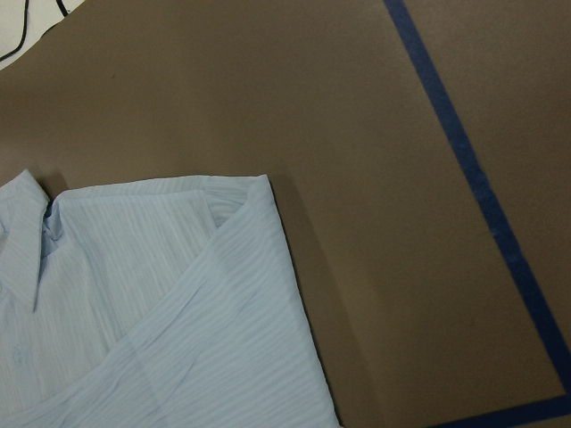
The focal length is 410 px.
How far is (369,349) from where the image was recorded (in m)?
0.25

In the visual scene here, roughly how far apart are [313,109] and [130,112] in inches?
6.17

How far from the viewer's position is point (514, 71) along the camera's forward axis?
0.745 ft

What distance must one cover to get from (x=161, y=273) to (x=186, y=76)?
5.95 inches

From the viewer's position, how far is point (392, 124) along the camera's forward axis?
0.25 metres

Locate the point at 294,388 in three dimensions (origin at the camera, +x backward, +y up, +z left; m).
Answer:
(-0.256, -0.109, -0.005)

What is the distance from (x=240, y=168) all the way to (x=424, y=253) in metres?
0.14

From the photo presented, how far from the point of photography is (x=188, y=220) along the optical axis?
305mm

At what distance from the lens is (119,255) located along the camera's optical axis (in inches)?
13.05

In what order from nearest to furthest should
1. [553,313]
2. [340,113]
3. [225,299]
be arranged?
[553,313] → [340,113] → [225,299]

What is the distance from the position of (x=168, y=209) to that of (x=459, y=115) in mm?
211

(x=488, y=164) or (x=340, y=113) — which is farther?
(x=340, y=113)

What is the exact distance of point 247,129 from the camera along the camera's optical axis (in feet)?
0.95

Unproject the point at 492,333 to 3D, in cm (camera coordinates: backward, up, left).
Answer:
(-22.7, -6.6, -11.3)

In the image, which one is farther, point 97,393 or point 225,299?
point 97,393

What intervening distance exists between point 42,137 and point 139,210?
133 mm

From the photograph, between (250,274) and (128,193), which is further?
(128,193)

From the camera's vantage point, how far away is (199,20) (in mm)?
310

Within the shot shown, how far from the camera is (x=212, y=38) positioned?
305mm

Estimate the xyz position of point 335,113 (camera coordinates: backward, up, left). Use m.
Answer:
(-0.266, 0.064, -0.031)

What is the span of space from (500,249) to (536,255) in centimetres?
1.7

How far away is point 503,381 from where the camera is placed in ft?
0.73

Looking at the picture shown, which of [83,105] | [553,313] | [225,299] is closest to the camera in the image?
[553,313]
